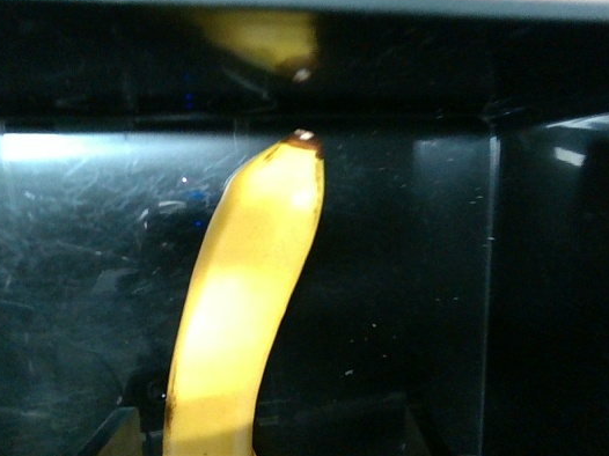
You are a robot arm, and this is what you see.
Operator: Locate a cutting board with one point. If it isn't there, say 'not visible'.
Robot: not visible
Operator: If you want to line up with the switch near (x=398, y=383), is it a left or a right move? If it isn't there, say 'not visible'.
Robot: not visible
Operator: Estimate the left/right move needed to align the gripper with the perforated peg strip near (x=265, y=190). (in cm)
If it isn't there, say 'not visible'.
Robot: not visible
